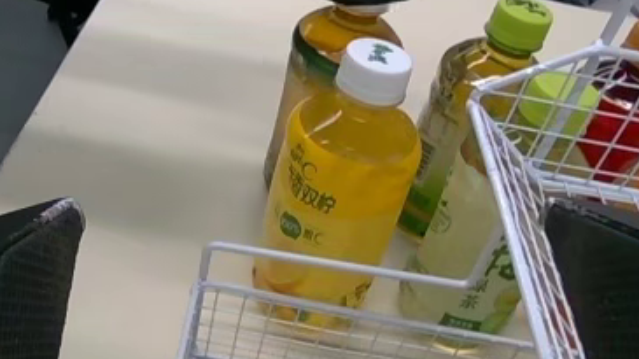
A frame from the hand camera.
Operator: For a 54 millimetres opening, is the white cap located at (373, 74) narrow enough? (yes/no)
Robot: Yes.
